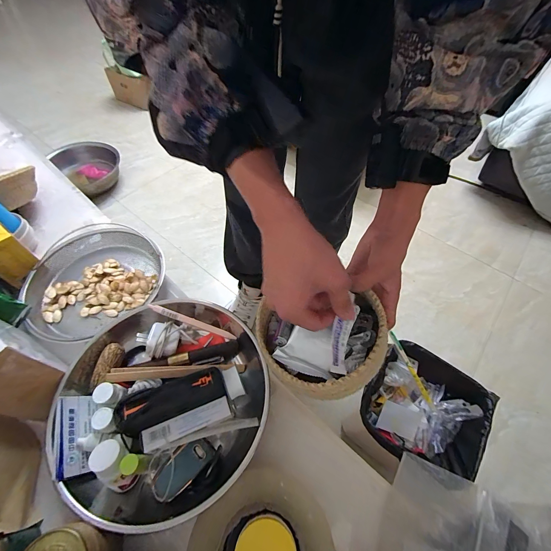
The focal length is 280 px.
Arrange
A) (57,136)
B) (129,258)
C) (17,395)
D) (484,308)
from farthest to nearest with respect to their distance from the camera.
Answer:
1. (57,136)
2. (484,308)
3. (129,258)
4. (17,395)

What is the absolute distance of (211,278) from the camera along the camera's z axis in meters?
1.07

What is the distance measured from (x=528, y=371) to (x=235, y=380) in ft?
3.31

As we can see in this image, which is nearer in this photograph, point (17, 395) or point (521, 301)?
point (17, 395)

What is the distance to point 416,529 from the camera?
0.962 feet

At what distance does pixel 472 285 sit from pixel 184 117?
3.942 ft

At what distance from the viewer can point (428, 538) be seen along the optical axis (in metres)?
0.28

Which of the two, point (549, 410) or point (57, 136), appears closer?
point (549, 410)

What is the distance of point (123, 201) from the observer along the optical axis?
125.8 cm

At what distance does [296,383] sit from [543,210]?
142.5 centimetres

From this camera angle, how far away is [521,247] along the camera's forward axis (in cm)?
121.0

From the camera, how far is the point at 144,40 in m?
0.23

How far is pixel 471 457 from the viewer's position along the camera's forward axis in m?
0.54

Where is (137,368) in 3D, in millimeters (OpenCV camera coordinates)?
(-186, 126, 375)

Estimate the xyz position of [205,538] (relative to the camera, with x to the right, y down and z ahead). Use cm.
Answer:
(-6.8, 25.6, 27.1)

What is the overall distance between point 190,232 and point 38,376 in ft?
2.84

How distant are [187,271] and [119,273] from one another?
57.9 cm

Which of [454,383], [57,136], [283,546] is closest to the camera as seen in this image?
[283,546]

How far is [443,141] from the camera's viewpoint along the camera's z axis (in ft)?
1.01

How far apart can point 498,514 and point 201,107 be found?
0.48 meters

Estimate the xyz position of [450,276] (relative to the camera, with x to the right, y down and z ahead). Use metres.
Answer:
(0.674, 0.004, 1.068)

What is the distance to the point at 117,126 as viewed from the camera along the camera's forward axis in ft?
5.53

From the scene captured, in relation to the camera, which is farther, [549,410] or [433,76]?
[549,410]
